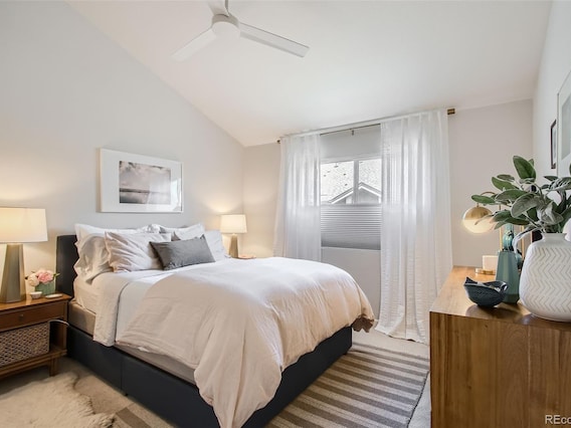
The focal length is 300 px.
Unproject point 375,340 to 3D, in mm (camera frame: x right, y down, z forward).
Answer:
(915, 1281, 3064)

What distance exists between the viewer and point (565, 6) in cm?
163

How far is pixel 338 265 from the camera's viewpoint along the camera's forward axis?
3.85 meters

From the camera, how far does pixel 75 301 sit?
8.81ft

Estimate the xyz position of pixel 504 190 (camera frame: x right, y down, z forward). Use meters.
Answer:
(0.88, -0.09, 1.21)

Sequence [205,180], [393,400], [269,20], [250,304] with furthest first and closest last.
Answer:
1. [205,180]
2. [269,20]
3. [393,400]
4. [250,304]

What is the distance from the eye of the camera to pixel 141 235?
2.90 meters

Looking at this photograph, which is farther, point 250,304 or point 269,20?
point 269,20

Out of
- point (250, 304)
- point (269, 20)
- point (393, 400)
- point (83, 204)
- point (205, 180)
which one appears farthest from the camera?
point (205, 180)

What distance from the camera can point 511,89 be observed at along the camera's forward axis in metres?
2.77

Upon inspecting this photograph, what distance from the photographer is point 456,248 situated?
3109 mm

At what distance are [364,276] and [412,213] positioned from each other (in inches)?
37.8

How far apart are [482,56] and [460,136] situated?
813 mm

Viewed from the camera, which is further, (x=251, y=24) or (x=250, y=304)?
(x=251, y=24)

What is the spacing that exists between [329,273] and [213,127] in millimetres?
2927

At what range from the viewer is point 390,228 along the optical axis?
11.1 feet

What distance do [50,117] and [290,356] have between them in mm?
2972

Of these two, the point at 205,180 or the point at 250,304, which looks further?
the point at 205,180

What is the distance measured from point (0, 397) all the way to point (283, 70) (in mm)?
3504

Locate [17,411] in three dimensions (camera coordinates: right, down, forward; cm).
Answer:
(-168, 124, 193)

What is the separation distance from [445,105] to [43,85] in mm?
3860

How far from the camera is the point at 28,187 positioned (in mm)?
2664

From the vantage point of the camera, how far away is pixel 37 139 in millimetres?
2728
